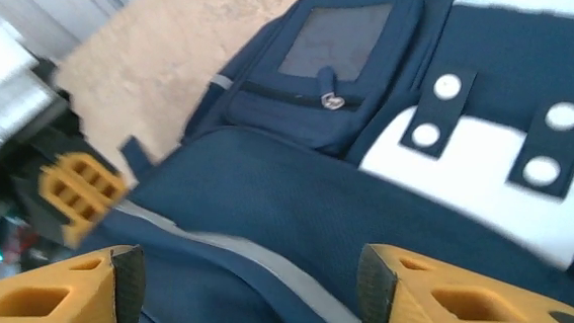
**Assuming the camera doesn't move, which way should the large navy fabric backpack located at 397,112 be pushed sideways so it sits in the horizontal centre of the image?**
left

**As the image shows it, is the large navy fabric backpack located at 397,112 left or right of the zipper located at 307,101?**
right

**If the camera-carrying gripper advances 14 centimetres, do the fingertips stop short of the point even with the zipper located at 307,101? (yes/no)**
Yes.

